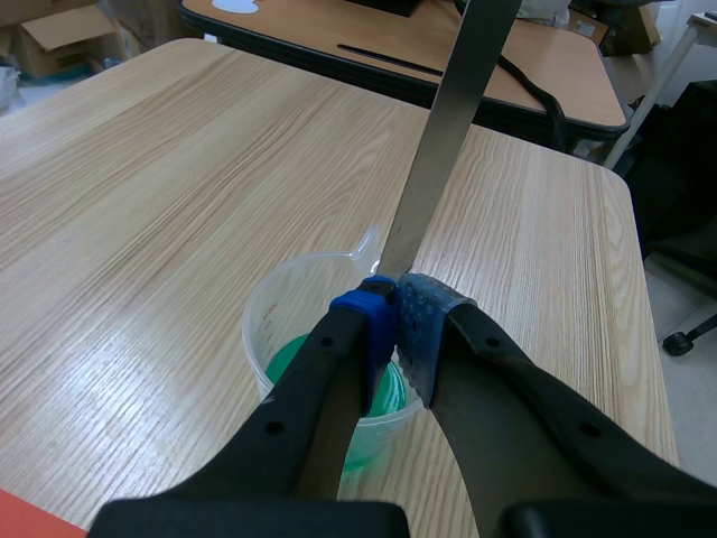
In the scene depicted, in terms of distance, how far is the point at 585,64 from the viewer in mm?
766

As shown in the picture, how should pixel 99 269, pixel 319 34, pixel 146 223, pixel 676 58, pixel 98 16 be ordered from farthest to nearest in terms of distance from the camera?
pixel 98 16 → pixel 676 58 → pixel 319 34 → pixel 146 223 → pixel 99 269

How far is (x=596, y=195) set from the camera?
1.559 ft

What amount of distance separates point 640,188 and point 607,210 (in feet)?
4.439

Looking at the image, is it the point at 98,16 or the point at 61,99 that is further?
the point at 98,16

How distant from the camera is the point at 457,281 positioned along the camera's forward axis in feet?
1.147

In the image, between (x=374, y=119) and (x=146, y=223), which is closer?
(x=146, y=223)

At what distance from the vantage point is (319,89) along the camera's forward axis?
0.538 m

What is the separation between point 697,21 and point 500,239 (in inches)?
52.54

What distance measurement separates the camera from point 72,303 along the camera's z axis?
0.925 feet

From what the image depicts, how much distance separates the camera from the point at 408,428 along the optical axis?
25.8cm

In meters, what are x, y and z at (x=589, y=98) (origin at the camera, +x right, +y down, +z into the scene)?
(0.344, -0.273, 0.661)

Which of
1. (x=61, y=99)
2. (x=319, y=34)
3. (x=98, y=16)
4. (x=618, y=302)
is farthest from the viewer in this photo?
(x=98, y=16)

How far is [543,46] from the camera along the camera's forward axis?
2.610ft

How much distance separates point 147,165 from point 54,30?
6.334ft

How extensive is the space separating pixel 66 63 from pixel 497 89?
2023 millimetres

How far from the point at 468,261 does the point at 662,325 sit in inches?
52.84

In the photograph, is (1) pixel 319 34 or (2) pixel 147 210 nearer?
(2) pixel 147 210

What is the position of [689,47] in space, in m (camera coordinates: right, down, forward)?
(0.945, -0.666, 1.261)

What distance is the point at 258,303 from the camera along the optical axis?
0.200 metres

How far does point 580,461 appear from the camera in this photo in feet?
0.205

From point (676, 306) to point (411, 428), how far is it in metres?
1.565

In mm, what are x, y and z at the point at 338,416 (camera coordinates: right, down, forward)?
(-5, 28, 88)
